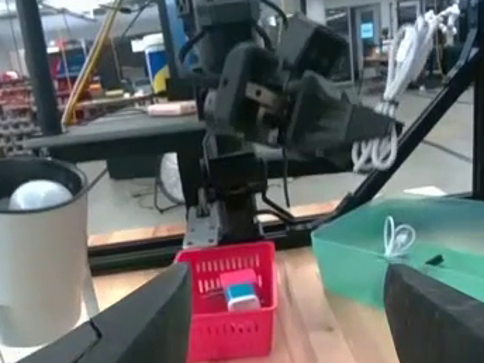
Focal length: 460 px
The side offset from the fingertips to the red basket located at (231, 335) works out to 0.027 metres to the left.
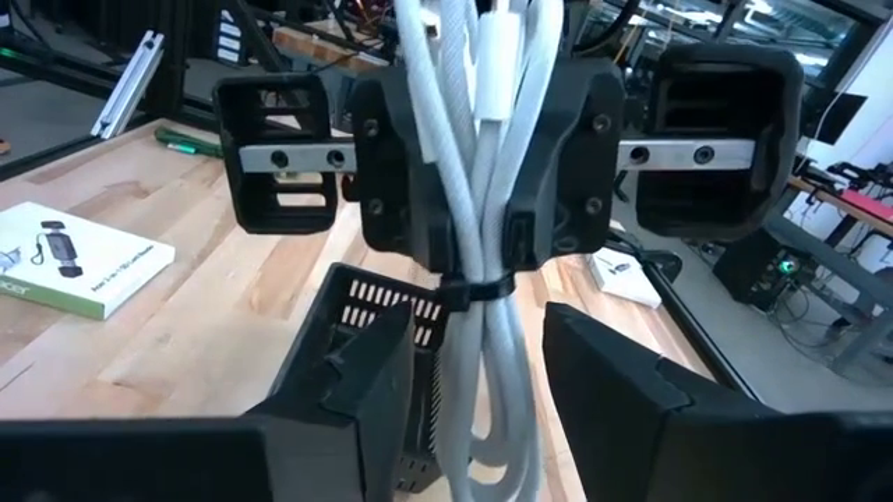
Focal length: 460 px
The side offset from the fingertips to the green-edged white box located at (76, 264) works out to 0.270 metres to the left.
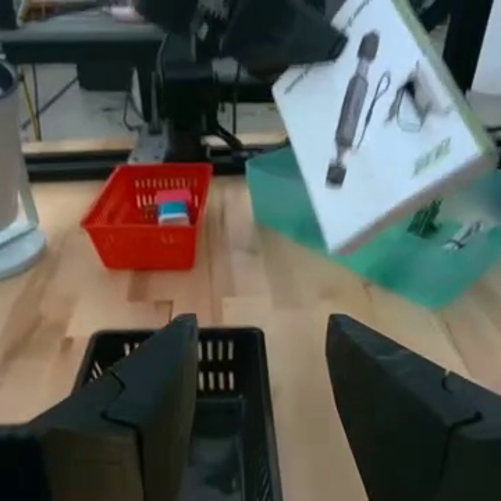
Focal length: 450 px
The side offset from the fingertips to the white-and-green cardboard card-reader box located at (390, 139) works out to 0.063 metres to the right.
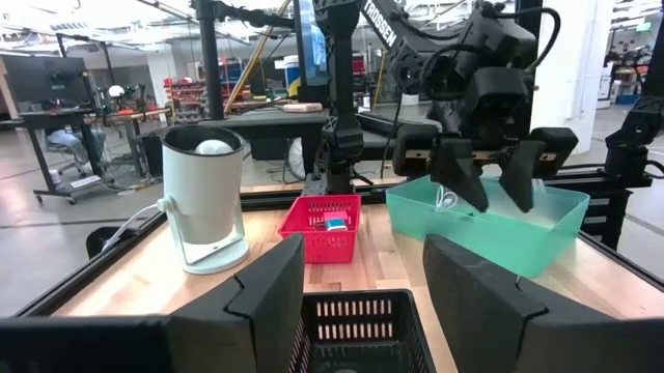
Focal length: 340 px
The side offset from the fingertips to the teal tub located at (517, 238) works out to 0.212 metres to the right.
